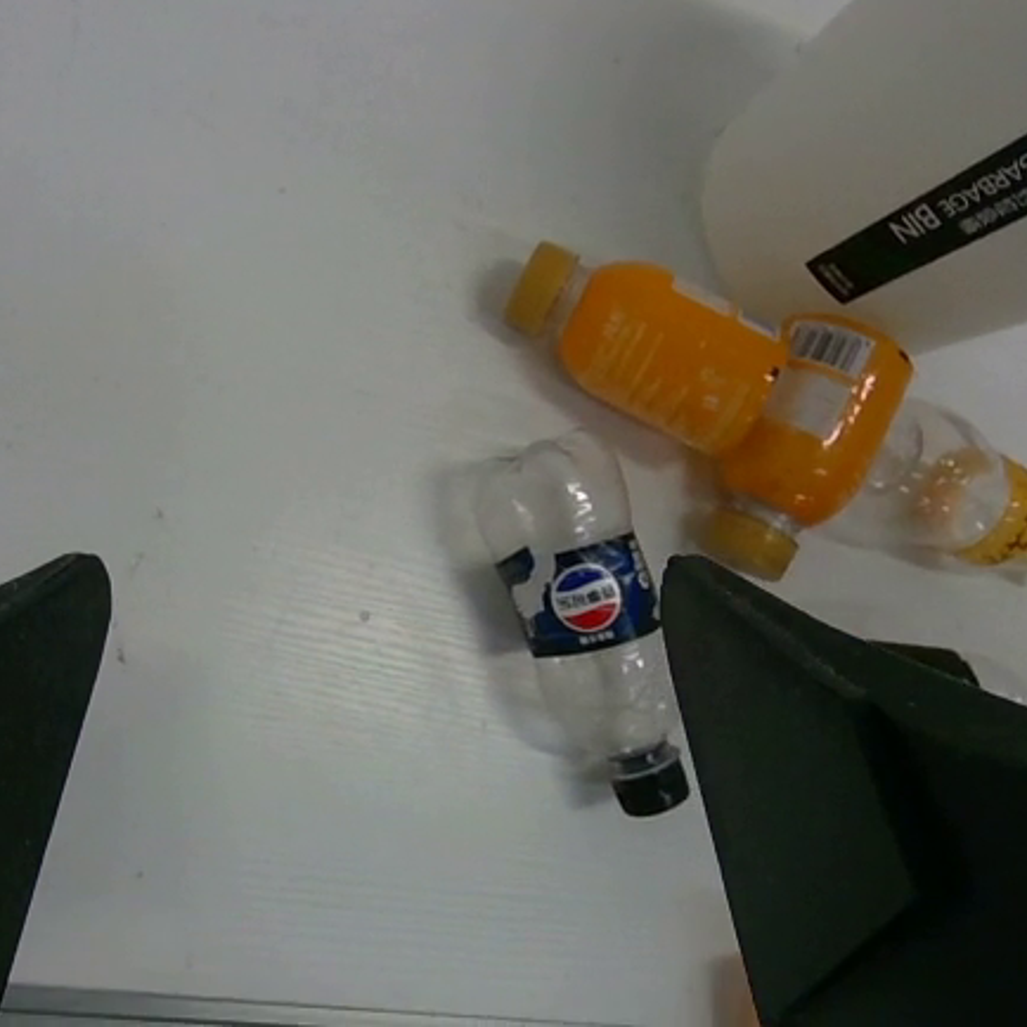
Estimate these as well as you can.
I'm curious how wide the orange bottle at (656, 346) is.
Approx. 2.3in.

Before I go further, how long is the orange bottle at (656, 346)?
Approx. 4.6in.

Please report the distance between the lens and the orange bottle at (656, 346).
Approx. 15.1in.

